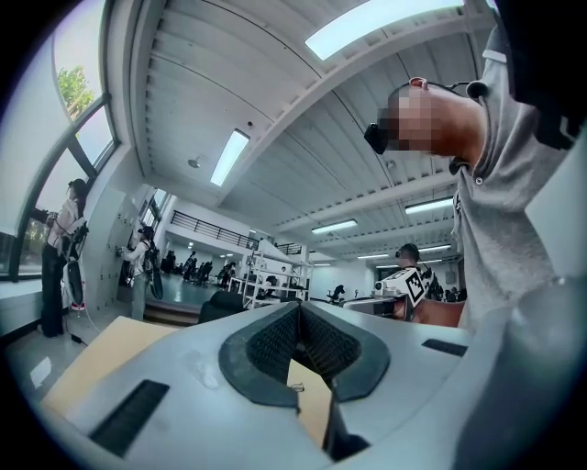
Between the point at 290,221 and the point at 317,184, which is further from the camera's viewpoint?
the point at 290,221

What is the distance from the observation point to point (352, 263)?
4546 mm

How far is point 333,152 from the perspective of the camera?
1.698 meters

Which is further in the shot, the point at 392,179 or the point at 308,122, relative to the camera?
the point at 392,179

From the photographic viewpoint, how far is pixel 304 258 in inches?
171.47

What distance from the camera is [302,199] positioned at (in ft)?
9.374

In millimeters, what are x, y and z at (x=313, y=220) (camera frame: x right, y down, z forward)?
(392, -323, 3281)

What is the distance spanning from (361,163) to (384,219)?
1.870 meters

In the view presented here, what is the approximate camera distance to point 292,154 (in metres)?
1.824

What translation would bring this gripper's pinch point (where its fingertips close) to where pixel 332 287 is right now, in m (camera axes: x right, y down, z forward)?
(1.282, 1.887, 4.648)

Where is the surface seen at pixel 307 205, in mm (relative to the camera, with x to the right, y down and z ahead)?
(241, -643, 3013)

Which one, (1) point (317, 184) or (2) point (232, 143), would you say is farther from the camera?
(1) point (317, 184)

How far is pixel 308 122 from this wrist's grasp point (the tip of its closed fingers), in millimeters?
1829

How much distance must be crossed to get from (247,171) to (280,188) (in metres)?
0.697

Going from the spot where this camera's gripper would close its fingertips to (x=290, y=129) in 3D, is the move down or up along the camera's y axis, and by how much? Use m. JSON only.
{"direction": "up", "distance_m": 1.329}

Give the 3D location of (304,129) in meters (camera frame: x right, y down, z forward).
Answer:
(0.087, -1.259, 1.441)

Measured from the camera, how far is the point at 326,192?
2522 mm

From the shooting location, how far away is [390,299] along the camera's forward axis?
213mm

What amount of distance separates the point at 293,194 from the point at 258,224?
1765mm

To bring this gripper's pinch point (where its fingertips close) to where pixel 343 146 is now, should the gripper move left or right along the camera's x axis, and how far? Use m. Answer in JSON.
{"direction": "right", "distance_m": 0.595}

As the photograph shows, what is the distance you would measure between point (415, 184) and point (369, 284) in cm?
346.8

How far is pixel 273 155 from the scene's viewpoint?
1.870 metres

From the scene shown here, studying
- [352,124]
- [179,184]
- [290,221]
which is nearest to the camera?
[352,124]

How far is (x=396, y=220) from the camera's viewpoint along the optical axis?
9.810 feet

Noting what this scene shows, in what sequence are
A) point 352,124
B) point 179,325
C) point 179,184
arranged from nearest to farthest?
point 352,124 < point 179,325 < point 179,184

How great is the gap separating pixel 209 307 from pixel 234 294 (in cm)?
27.4

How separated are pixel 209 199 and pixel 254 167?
1.673 m
